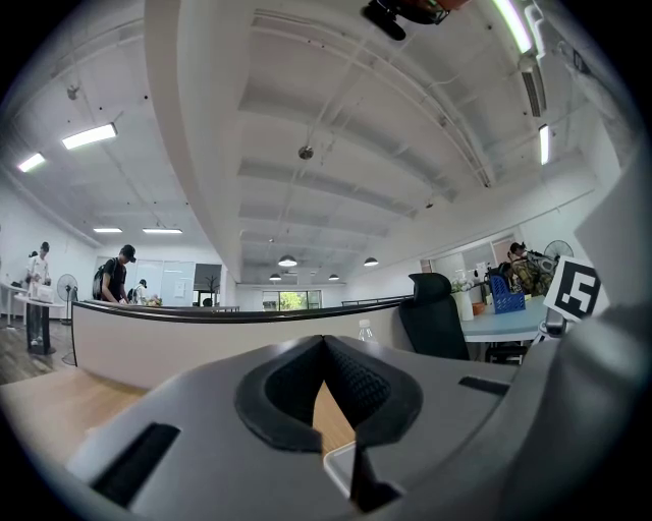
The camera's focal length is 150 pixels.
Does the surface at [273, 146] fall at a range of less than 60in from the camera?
No.
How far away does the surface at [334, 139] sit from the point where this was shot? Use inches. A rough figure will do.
Maybe 83in.
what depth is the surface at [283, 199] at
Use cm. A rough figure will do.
The camera is 363cm from the surface at [283, 199].
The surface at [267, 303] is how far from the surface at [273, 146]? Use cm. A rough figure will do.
approx 511cm
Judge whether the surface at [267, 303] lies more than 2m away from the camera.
Yes.
